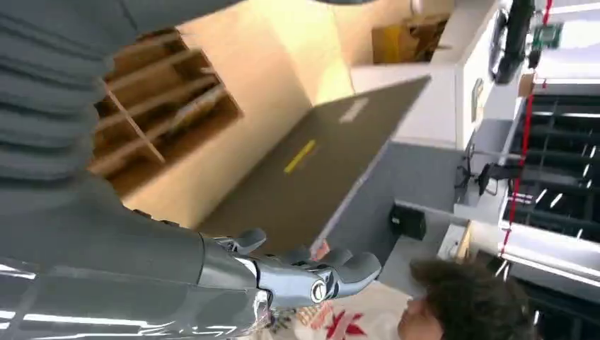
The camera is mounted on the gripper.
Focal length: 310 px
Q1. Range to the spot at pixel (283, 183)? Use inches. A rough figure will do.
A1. 17 inches

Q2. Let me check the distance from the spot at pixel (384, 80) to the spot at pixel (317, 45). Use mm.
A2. 195 millimeters

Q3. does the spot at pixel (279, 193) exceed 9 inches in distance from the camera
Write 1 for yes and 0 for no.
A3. 1

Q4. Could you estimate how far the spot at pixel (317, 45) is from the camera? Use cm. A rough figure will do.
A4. 62 centimeters

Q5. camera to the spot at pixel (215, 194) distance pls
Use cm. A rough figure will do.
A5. 49 centimeters

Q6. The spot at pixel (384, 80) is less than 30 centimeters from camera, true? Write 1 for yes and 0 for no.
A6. 0

